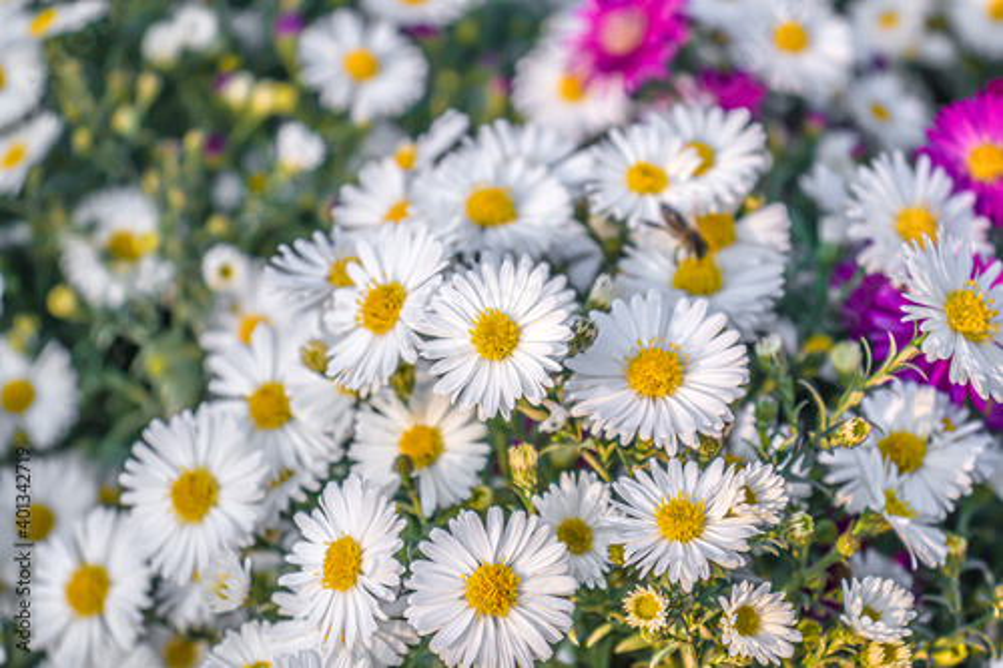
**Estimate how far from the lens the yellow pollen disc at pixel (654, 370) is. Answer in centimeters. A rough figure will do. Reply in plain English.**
Looking through the camera, the yellow pollen disc at pixel (654, 370) is about 21 centimeters away.

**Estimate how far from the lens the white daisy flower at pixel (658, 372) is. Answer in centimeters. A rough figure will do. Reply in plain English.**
Looking through the camera, the white daisy flower at pixel (658, 372) is about 21 centimeters away.

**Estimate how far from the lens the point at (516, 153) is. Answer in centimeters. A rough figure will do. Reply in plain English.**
Looking through the camera, the point at (516, 153) is about 27 centimeters away.

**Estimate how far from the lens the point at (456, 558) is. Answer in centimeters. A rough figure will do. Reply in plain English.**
Looking through the camera, the point at (456, 558) is about 21 centimeters away.

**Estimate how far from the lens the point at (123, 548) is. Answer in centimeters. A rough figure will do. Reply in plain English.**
Looking through the camera, the point at (123, 548) is about 27 centimeters away.

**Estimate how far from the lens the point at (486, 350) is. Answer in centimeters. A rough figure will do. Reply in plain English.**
Looking through the camera, the point at (486, 350) is about 21 centimeters away.

